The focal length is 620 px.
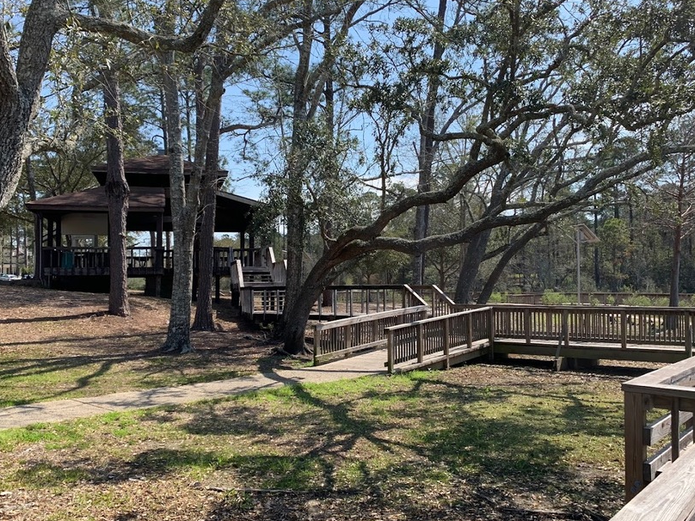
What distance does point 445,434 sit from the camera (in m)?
7.62

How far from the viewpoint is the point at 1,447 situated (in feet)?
21.4

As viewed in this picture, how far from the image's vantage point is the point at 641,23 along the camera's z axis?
11.5 m

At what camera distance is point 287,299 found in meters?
16.5

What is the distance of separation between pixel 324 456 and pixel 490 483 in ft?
5.75

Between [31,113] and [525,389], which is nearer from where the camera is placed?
[31,113]

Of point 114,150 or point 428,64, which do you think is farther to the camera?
point 114,150

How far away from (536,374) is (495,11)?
7495 mm

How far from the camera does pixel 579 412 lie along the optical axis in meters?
9.29

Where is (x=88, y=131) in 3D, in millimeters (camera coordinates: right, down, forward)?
(-4192, -2078, 10016)

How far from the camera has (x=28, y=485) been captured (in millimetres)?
5468

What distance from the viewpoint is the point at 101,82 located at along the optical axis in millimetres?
9981

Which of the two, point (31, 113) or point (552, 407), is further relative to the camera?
point (552, 407)

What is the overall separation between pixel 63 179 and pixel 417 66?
33.4 m

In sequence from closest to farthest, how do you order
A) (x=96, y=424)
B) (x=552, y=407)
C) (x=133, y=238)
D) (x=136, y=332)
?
1. (x=96, y=424)
2. (x=552, y=407)
3. (x=136, y=332)
4. (x=133, y=238)

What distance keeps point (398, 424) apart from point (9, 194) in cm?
541

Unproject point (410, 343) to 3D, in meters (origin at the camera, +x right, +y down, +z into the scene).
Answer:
(1.31, 1.72, 12.86)

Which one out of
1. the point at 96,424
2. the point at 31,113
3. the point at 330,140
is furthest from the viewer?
the point at 330,140

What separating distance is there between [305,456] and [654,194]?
17.1 meters

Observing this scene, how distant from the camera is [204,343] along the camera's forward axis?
15697mm

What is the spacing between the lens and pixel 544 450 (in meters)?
7.01

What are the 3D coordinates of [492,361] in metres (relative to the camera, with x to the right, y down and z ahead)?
(3.57, 2.49, 15.34)

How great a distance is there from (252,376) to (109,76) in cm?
573
